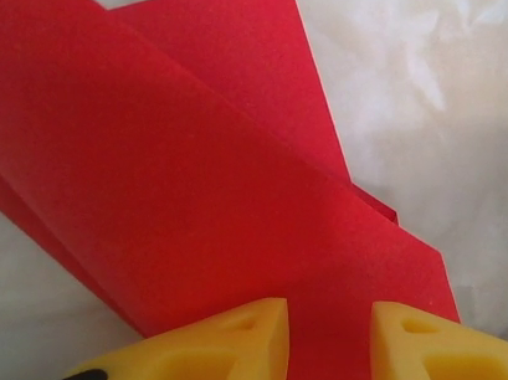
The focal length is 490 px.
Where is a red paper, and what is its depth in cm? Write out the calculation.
Position in the image: (190, 214)
Edge pixels: (85, 281), (221, 99)
Span in pixels = sqrt((221 - 85)^2 + (281 - 99)^2) = 227 px
Physical span: about 3.7 cm
Depth = focal length * physical span / span in pixels = 490 * 3.7 / 227 = 8.0 cm
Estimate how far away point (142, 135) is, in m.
0.079
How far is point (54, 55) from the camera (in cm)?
7.2
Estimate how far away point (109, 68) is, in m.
0.076
